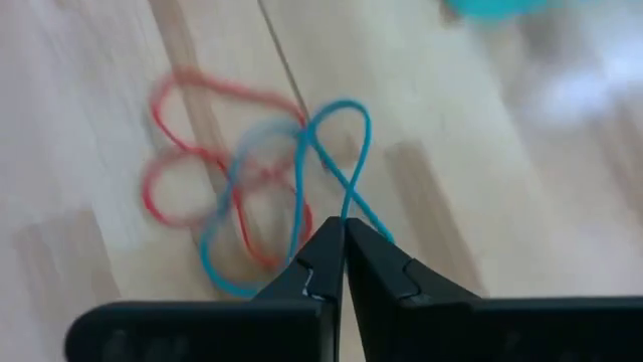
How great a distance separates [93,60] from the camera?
13.1cm

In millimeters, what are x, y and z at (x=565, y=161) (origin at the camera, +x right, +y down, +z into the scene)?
(110, -8, 145)

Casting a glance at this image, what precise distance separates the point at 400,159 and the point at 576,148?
83 mm

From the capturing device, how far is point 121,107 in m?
0.13

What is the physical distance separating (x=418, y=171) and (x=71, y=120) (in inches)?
5.51

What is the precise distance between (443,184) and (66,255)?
5.84 inches

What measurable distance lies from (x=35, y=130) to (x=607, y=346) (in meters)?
0.17

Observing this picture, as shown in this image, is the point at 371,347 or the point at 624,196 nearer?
the point at 371,347

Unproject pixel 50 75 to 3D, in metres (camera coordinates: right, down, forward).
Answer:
(-0.107, -0.041, 0.129)

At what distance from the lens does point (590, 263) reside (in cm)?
13.8

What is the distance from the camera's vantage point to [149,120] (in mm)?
130

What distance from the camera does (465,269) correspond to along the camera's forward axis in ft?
0.43

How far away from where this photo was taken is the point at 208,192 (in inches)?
5.01

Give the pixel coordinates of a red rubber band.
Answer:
[181, 191]

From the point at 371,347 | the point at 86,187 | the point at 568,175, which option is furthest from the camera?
the point at 568,175

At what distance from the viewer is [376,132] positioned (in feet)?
0.45

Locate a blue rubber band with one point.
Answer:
[326, 159]

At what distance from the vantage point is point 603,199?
144 millimetres

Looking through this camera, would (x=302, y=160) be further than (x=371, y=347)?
Yes
